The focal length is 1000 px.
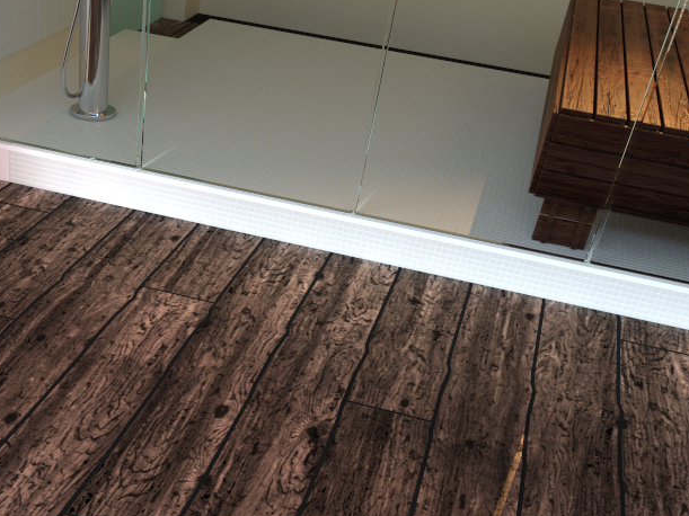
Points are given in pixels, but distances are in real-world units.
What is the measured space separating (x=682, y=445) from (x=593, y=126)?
854 mm

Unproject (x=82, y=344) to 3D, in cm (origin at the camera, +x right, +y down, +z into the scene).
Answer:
(-64, 21, 239)

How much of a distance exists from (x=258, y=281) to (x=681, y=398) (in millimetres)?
1148

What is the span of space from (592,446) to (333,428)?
603 mm

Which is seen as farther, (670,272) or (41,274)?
(670,272)

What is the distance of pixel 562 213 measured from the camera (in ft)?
9.29

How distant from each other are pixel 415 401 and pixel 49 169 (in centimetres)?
145

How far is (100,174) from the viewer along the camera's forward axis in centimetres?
306

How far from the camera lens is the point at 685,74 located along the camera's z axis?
259 cm

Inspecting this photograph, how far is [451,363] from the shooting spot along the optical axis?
2.56m

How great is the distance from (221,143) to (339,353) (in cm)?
80

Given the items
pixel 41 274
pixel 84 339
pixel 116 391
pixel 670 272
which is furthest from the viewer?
pixel 670 272

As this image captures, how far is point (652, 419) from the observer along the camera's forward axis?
8.09ft

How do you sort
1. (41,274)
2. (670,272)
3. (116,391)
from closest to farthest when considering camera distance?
(116,391)
(41,274)
(670,272)

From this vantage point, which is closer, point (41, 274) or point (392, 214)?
point (41, 274)

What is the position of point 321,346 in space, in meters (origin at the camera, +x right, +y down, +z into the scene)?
(-0.06, 0.23, 2.54)

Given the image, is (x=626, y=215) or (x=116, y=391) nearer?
(x=116, y=391)

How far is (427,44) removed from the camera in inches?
106

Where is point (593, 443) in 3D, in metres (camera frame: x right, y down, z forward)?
(0.57, 0.43, 2.34)

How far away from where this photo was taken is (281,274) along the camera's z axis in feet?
9.35

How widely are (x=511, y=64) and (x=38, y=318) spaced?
4.53ft

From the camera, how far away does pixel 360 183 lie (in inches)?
115

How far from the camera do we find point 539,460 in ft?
7.40
